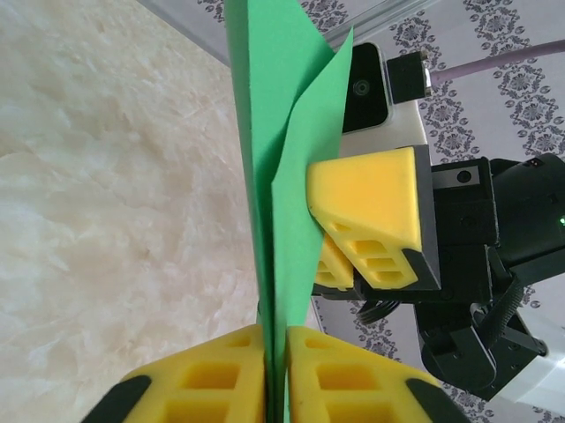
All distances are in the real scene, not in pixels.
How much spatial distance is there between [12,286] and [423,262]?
24.6cm

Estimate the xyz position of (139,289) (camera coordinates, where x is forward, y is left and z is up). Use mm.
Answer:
(310, 123, -67)

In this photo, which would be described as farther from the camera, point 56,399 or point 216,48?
point 216,48

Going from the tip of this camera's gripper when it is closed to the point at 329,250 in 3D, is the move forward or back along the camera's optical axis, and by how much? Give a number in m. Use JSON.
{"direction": "forward", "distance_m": 0.028}

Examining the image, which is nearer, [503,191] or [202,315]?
[503,191]

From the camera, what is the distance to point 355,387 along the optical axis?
7.1 cm

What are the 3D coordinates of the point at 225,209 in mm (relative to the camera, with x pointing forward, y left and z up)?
(486, 72, 7)

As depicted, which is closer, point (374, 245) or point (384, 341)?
point (374, 245)

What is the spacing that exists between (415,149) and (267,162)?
0.047 m

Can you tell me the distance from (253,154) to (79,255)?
24.7cm

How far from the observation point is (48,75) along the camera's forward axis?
11.60 inches

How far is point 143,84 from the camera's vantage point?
0.410 m

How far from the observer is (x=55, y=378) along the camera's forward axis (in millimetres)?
226

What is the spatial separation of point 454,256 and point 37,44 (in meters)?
0.357

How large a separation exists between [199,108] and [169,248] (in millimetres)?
245

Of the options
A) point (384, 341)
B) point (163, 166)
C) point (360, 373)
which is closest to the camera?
point (360, 373)

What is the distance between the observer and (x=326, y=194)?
0.096 m

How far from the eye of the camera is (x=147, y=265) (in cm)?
32.8

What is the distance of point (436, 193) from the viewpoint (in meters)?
0.148

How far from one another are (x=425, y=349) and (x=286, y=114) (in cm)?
20.0

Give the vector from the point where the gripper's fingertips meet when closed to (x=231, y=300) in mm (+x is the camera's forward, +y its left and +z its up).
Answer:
(335, 56, -73)

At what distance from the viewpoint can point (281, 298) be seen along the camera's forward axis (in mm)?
80

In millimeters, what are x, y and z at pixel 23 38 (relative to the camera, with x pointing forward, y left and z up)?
(284, 210, 146)

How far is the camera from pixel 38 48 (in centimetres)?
29.5

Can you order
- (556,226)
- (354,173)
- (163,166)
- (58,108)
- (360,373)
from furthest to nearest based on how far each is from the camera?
1. (163,166)
2. (58,108)
3. (556,226)
4. (354,173)
5. (360,373)

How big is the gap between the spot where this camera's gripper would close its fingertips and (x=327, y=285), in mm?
55

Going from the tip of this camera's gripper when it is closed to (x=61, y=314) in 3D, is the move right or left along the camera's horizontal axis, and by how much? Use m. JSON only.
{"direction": "left", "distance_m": 0.153}
